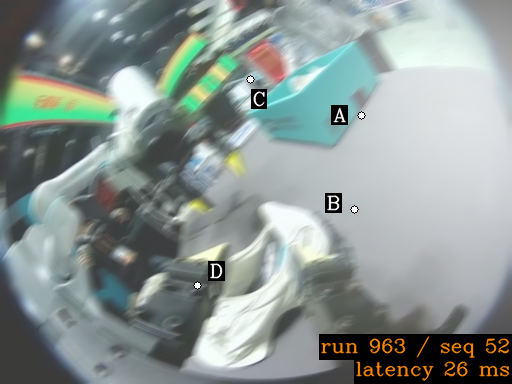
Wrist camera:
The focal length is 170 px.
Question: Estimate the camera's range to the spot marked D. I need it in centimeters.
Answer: 7.3cm

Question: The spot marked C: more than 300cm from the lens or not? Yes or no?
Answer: yes

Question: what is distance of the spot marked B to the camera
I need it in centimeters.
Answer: 21.7cm

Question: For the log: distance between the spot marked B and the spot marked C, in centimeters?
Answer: 765.0cm

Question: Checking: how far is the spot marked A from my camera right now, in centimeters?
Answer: 32.5cm

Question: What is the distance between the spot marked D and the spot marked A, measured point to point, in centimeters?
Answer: 43.0cm

